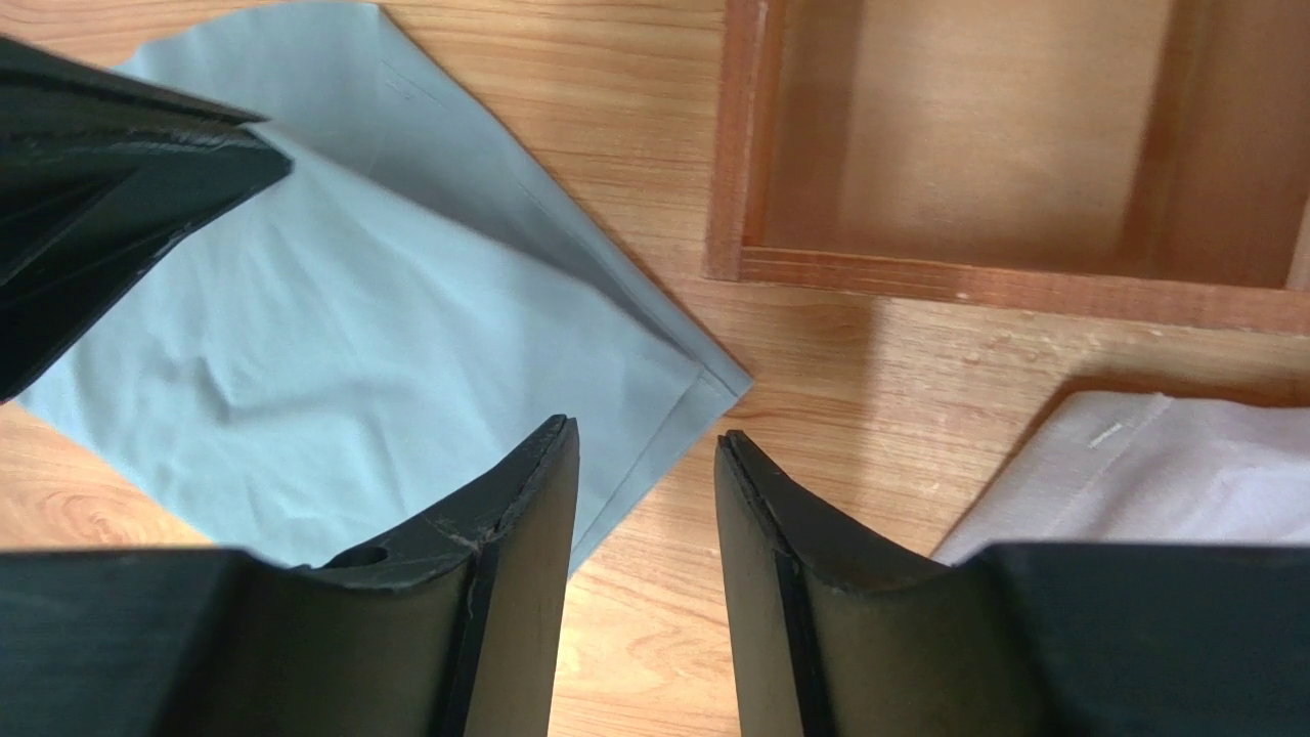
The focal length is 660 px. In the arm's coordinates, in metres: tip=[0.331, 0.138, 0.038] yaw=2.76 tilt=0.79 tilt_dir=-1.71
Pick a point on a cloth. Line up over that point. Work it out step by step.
Cloth: pixel (406, 308)
Spot straight below the gripper: (666, 420)
Offset right in the image ≈ -0.074 m
Offset up in the image ≈ 0.029 m
Image right, in the arm's axes = (cos(yaw), sin(yaw)) = (cos(2.76), sin(2.76)) = (-0.928, 0.372)
Image up, in the arm's axes = (-sin(yaw), cos(yaw)) = (-0.372, -0.928)
Move = offset right × image right + offset up × image up = -0.074 × (-0.928, 0.372) + 0.029 × (-0.372, -0.928) = (0.058, -0.054) m
New position = tip + move = (0.331, 0.138) + (0.058, -0.054) = (0.389, 0.084) m
Distance to move = √(0.058² + (-0.054)²) = 0.079 m
Lined up already (within 0.02 m)? 0.079 ≥ 0.02, so no
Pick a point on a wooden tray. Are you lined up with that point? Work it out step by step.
Wooden tray: pixel (1030, 155)
Spot straight below the gripper: (666, 420)
Offset right in the image ≈ 0.081 m
Offset up in the image ≈ 0.062 m
Image right, in the arm's axes = (cos(yaw), sin(yaw)) = (cos(2.76), sin(2.76)) = (-0.928, 0.372)
Image up, in the arm's axes = (-sin(yaw), cos(yaw)) = (-0.372, -0.928)
Move = offset right × image right + offset up × image up = 0.081 × (-0.928, 0.372) + 0.062 × (-0.372, -0.928) = (-0.098, -0.027) m
New position = tip + move = (0.331, 0.138) + (-0.098, -0.027) = (0.233, 0.111) m
Distance to move = √((-0.098)² + (-0.027)²) = 0.102 m
Lined up (within 0.02 m)? 0.102 ≥ 0.02, so no
